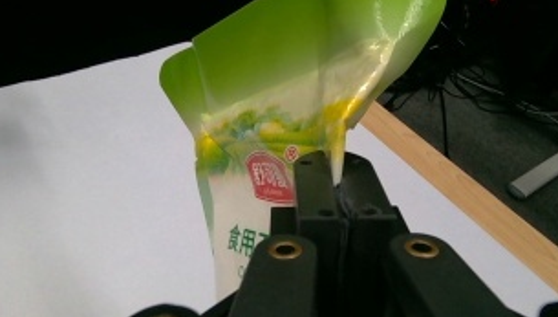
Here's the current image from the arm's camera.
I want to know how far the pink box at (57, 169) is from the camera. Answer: I can't find the pink box in this picture.
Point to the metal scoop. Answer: I can't tell, because I don't see any metal scoop.
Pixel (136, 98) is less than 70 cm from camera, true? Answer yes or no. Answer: yes
